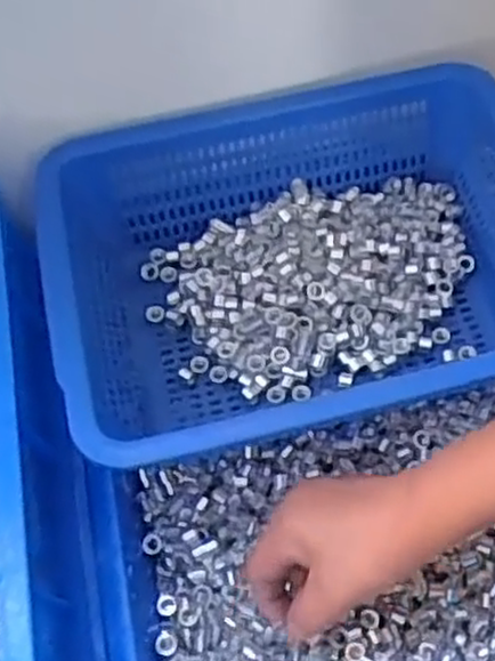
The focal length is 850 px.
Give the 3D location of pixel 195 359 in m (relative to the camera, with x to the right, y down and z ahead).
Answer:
(-0.034, 0.019, 0.577)

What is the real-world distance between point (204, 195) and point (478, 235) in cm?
19.6

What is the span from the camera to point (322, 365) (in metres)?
0.556

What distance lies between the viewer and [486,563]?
19.69 inches

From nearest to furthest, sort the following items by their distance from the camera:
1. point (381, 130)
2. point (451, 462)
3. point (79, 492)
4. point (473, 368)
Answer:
point (451, 462), point (473, 368), point (79, 492), point (381, 130)

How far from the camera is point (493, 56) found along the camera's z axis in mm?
624

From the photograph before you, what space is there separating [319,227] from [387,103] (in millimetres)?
96

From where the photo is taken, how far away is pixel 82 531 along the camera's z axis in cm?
51.7

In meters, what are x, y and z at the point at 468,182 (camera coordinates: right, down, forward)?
(0.157, -0.106, 0.595)

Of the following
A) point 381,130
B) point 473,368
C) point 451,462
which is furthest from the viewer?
point 381,130

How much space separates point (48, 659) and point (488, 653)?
250mm

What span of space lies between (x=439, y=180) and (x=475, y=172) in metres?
0.038

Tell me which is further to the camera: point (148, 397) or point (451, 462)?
point (148, 397)

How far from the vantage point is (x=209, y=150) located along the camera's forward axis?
58.4 centimetres

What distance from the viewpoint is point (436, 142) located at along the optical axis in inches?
23.58

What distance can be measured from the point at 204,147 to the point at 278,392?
0.172m

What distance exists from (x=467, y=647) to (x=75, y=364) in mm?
283

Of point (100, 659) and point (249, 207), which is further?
point (249, 207)

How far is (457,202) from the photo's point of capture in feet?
1.991

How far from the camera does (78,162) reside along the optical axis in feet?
1.835

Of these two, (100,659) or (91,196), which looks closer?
(100,659)

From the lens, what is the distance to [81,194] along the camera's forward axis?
0.567 metres

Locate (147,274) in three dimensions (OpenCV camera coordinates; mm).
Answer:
(-70, -39, 615)
